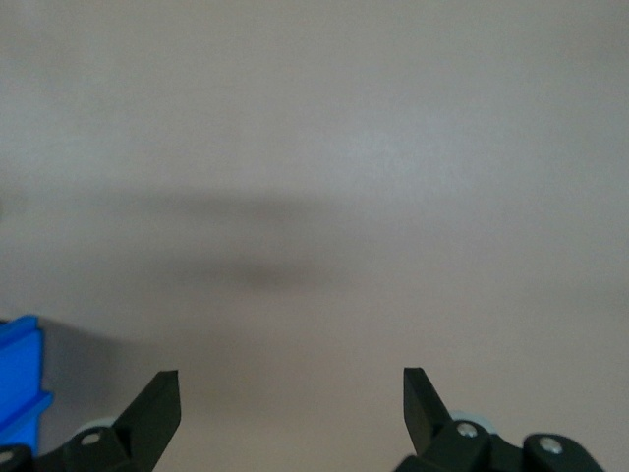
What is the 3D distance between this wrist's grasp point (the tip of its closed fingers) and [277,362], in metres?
0.392

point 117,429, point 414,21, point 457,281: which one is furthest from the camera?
point 457,281

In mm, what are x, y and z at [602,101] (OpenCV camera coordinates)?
(351, -167, 463)

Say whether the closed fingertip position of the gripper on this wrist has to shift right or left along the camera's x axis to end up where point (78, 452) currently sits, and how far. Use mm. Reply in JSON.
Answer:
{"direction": "left", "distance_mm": 51}

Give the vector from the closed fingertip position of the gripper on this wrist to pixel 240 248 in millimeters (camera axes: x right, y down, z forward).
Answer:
(-92, -45, 348)

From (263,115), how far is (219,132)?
61mm

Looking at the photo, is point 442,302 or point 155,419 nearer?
point 155,419

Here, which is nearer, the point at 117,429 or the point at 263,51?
the point at 117,429

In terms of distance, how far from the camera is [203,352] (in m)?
0.538

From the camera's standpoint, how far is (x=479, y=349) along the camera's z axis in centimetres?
51.9

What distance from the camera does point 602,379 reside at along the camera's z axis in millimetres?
518

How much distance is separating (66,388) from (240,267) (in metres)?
0.325

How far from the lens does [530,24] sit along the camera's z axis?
45.3 cm

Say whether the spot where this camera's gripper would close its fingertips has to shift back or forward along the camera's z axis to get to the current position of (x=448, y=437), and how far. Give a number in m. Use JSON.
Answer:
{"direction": "back", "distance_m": 0.062}

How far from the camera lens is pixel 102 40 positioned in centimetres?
47.8

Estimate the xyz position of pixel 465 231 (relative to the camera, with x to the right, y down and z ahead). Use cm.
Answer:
(19.4, -0.8, 49.5)

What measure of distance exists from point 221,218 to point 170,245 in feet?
0.265

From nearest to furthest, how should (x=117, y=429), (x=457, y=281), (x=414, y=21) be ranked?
(x=117, y=429), (x=414, y=21), (x=457, y=281)

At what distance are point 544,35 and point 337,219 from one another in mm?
335

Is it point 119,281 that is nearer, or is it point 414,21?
point 414,21

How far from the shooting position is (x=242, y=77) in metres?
0.477

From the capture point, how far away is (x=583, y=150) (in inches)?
18.62

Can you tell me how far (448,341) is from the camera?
51.9 cm

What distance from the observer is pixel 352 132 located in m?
0.482

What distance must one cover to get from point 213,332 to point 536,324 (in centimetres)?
44.2

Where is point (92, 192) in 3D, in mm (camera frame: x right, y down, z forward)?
(-302, -61, 509)

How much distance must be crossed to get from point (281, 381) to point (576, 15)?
0.597 m
